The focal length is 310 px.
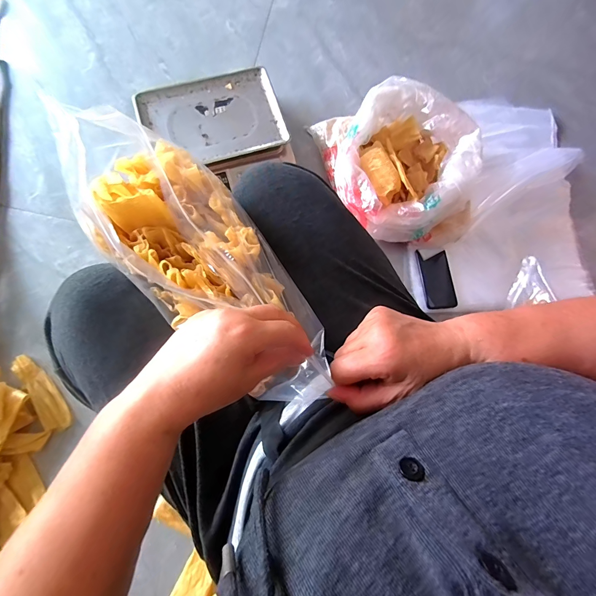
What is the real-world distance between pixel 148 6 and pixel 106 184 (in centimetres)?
98.6

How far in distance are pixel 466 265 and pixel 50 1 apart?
4.817ft

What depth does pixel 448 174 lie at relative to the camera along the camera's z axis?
72.8 cm

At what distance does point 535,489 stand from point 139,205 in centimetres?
41.4

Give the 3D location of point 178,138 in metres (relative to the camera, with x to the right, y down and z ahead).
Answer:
(-0.292, -0.388, 0.744)

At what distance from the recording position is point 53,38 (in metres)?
0.91

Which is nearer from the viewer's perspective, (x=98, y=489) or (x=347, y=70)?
(x=98, y=489)

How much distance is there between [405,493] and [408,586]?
3.5 centimetres

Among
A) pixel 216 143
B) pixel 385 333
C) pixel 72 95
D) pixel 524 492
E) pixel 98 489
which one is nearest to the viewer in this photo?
pixel 524 492

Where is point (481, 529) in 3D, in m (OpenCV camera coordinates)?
(0.083, 0.105, 0.138)

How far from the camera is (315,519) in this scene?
16.5cm

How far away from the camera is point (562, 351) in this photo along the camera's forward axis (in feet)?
0.80

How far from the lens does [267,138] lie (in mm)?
747

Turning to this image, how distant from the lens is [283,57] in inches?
36.26

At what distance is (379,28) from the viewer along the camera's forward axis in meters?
0.96

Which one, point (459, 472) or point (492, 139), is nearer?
point (459, 472)

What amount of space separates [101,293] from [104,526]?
24.6 centimetres

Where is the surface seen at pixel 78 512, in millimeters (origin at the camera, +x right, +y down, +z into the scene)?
(-128, 125, 177)

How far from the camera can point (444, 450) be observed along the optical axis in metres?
0.17

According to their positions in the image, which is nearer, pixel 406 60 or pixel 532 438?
pixel 532 438

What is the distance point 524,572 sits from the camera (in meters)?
0.13

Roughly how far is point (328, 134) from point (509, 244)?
55.7 cm

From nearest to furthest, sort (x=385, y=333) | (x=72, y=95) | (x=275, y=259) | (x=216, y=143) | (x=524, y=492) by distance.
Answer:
1. (x=524, y=492)
2. (x=385, y=333)
3. (x=275, y=259)
4. (x=216, y=143)
5. (x=72, y=95)
